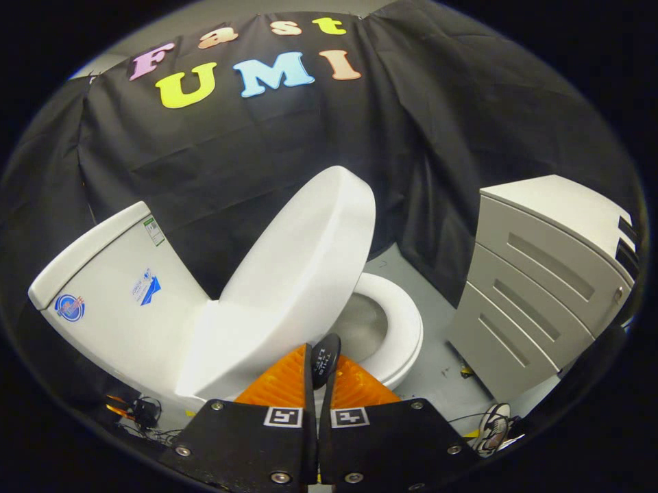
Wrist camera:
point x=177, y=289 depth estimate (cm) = 34.3
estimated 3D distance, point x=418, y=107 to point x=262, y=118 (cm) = 75.1
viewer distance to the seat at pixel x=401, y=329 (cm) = 29.7
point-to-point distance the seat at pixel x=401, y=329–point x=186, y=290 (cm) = 39.5
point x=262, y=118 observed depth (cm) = 82.1
